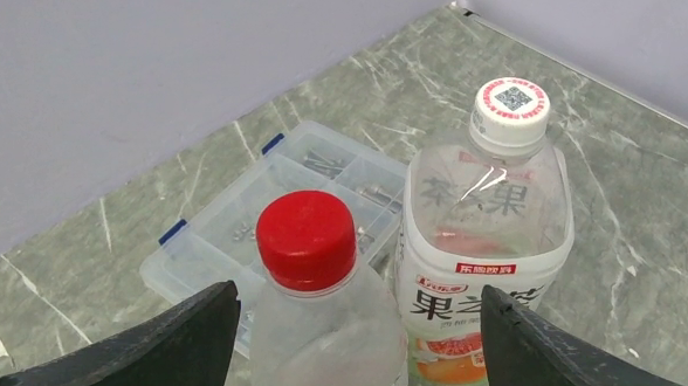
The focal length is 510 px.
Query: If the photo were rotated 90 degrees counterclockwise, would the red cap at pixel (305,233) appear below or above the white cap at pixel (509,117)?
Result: below
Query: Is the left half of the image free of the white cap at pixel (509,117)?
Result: yes
